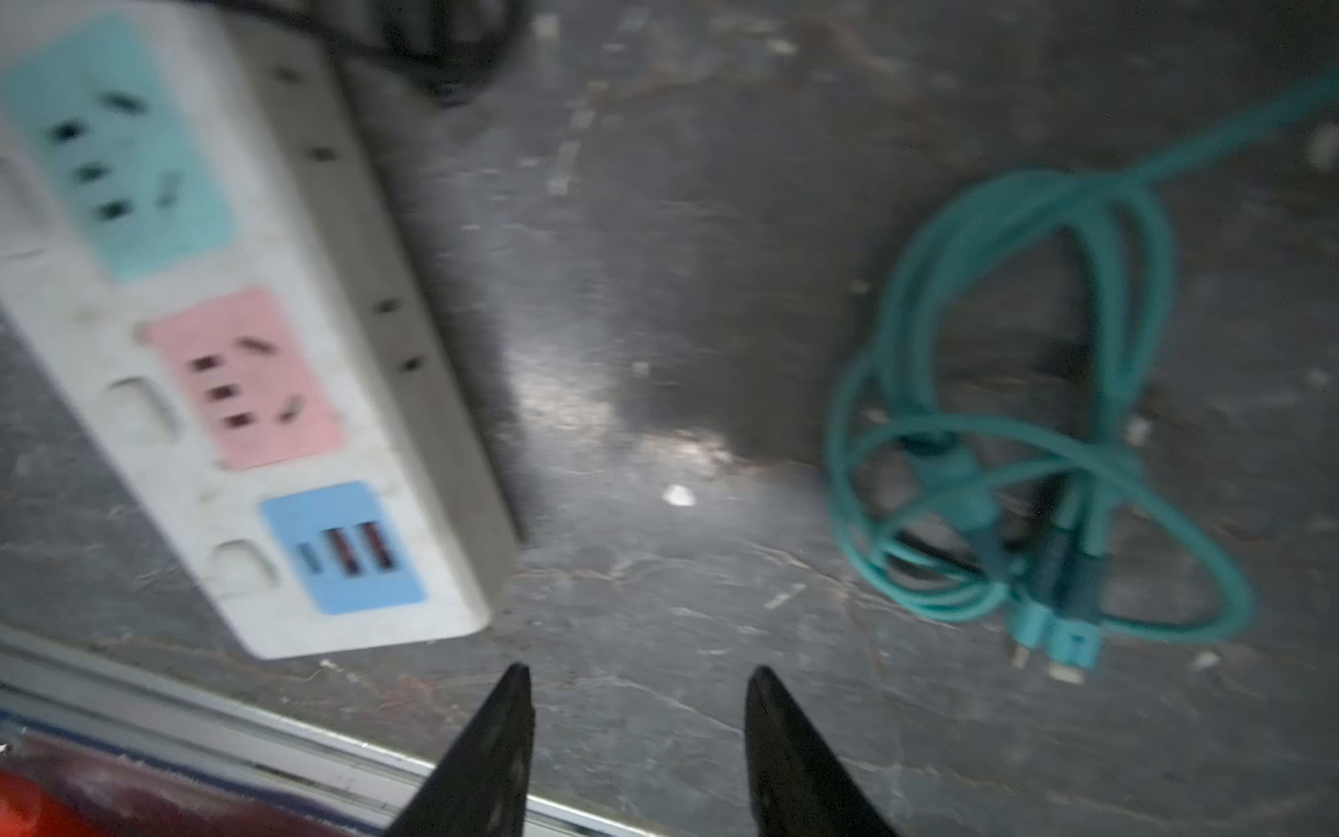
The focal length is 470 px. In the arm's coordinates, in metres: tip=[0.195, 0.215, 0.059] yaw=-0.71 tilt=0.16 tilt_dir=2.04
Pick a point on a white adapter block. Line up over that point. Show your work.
White adapter block: at (211, 294)
Where the gripper would land: (660, 530)
Offset right in the image ≈ -0.086 m
Offset up in the image ≈ 0.068 m
Image right, in the arm's axes = (cos(yaw), sin(yaw)) = (cos(-0.71), sin(-0.71)) = (0.758, -0.652)
Image up, in the arm's axes = (-sin(yaw), cos(yaw)) = (0.652, 0.758)
Move = offset right * image right + offset up * image up = -0.086 * (0.758, -0.652) + 0.068 * (0.652, 0.758) = (-0.021, 0.108) m
Goal = tip + move = (0.195, 0.215) + (-0.021, 0.108) = (0.174, 0.323) m
Length of the move = sqrt((-0.021)^2 + 0.108^2) = 0.110 m
Lined up before moving (within 0.02 m)? 0.110 >= 0.02, so no
